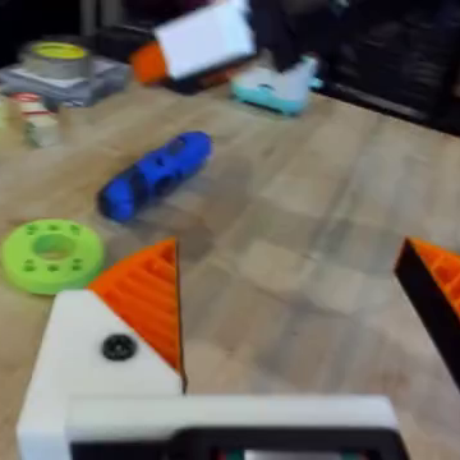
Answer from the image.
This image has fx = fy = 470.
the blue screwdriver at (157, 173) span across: 0.051 m
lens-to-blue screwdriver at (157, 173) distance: 0.514 m
